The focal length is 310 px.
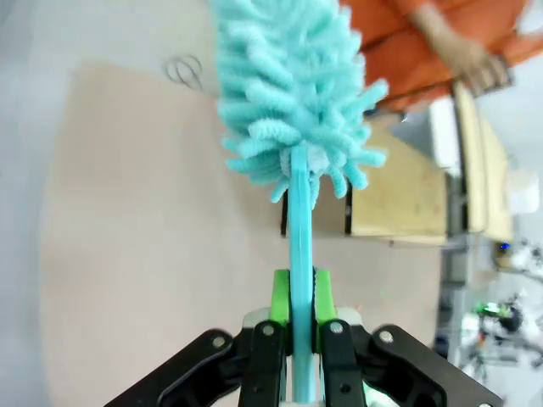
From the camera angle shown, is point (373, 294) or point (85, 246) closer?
point (85, 246)

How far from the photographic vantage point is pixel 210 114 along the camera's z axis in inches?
19.47

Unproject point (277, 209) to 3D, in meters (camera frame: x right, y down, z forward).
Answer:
(0.009, 0.003, 0.568)

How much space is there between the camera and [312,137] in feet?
0.440

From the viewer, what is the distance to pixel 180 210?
452 mm

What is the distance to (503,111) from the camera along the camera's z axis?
218.0 centimetres

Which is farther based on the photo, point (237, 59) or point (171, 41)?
point (171, 41)

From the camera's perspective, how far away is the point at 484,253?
70.36 inches

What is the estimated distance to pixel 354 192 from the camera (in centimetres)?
45.7

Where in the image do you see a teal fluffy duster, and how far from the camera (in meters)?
(288, 93), 0.131 meters

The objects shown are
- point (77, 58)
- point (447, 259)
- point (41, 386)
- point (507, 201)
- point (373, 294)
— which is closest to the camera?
point (41, 386)

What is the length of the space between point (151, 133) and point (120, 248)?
175 millimetres

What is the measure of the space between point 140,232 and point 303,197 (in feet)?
1.139

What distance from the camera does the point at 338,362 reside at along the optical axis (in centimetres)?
8.7

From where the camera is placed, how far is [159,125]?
17.27 inches

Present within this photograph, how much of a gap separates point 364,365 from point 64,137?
43.1 centimetres

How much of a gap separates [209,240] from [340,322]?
0.392 metres

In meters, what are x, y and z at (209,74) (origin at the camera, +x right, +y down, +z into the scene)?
(-0.324, -0.696, 1.478)
